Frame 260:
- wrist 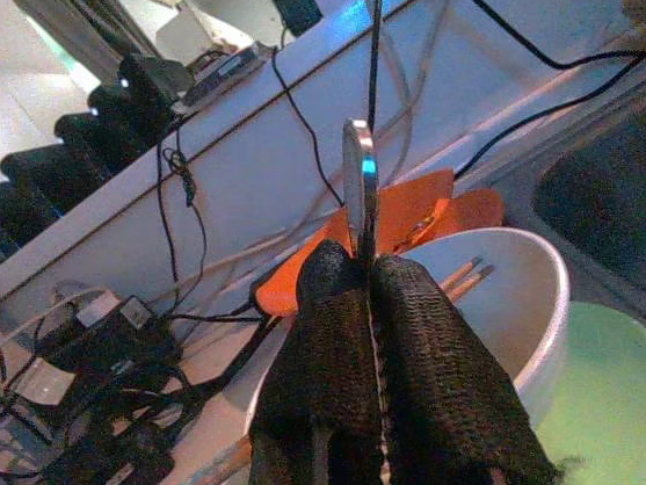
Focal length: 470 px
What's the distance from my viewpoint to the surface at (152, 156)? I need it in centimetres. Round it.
58 cm.

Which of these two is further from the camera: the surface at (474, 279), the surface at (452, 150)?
The surface at (452, 150).

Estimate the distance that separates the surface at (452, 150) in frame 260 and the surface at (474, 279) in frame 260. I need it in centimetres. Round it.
36 cm.

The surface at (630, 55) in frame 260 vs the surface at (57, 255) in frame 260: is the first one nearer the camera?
Yes.

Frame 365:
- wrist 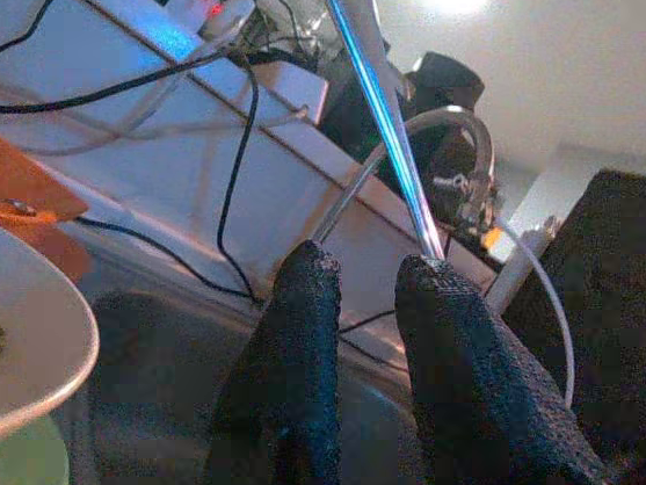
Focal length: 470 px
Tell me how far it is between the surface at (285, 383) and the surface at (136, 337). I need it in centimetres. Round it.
47 cm.

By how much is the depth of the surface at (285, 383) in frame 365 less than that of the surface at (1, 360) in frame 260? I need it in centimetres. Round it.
56 cm.

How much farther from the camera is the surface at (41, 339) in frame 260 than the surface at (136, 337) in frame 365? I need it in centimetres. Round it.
14 cm.

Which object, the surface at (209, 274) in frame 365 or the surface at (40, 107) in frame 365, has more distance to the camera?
The surface at (209, 274) in frame 365.

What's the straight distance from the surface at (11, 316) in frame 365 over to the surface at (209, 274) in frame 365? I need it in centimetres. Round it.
39 cm.

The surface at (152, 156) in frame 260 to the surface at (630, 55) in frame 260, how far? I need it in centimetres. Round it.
56 cm.

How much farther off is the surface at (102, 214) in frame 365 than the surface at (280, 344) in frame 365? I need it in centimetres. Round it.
46 cm.

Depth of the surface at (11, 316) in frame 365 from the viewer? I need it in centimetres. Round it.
21 cm.

